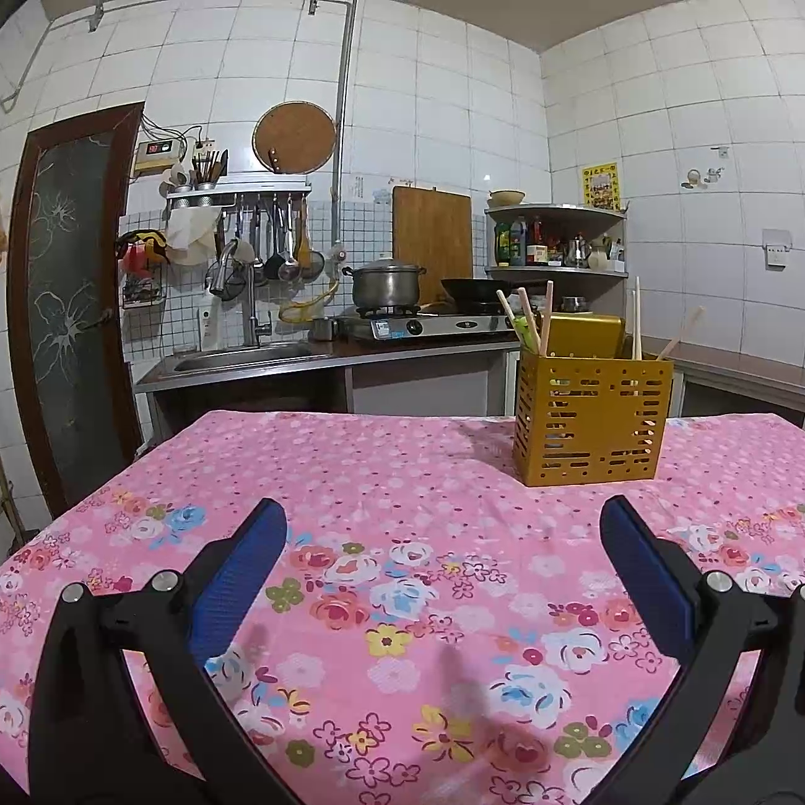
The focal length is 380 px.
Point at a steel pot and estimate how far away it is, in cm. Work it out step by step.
Position in the image: (387, 285)
Opposite edges: (352, 288), (418, 284)
Span in pixels = sqrt((418 - 352)^2 + (288 - 284)^2) = 66 px
Real span: about 23.6 cm
Distance from the camera = focal length * real span / span in pixels = 380 * 23.6 / 66 = 135.9 cm
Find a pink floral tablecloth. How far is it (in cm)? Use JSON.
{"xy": [378, 494], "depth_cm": 34.4}
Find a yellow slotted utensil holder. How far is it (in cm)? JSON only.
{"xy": [594, 419], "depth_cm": 35.0}
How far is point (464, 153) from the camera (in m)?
1.728
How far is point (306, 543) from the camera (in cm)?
26.4
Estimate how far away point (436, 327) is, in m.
1.273
